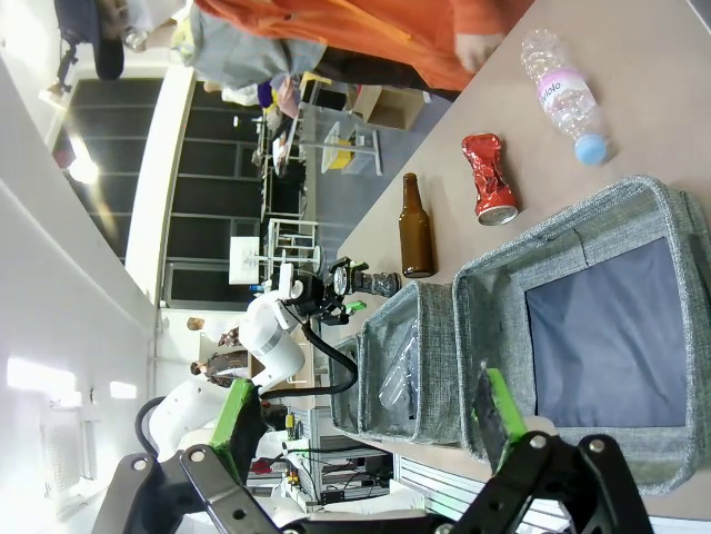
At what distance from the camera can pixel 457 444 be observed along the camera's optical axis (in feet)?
1.858

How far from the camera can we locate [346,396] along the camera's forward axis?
1.026 m

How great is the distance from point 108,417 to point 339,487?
2.367 meters

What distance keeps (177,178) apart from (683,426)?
21.318 feet

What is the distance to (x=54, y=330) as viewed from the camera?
229.4 centimetres

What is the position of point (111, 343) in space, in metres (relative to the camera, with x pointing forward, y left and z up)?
(3.476, 2.439, -0.690)

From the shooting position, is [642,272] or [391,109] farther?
[391,109]

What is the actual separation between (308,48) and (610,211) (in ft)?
4.073

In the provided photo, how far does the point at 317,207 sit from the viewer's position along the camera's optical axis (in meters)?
4.989

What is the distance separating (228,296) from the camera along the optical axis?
18.428 feet

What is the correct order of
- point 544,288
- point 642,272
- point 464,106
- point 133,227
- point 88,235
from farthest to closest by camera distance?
point 133,227, point 88,235, point 464,106, point 544,288, point 642,272

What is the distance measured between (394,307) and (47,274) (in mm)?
2690

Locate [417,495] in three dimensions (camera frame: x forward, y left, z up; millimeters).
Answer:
(949, -162, -586)

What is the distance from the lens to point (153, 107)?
551.3 centimetres

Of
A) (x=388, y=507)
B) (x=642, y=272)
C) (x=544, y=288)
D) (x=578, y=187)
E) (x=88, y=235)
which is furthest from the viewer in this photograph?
(x=88, y=235)

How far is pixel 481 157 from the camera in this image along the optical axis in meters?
0.496

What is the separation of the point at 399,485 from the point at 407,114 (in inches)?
85.54

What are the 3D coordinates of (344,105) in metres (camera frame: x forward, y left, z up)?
(2.637, 0.077, 1.171)

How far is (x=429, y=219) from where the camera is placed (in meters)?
0.710

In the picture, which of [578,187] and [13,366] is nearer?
[578,187]

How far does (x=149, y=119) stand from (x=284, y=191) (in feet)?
8.732

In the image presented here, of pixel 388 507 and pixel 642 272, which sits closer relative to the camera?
pixel 642 272

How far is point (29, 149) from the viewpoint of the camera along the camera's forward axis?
180.5 centimetres
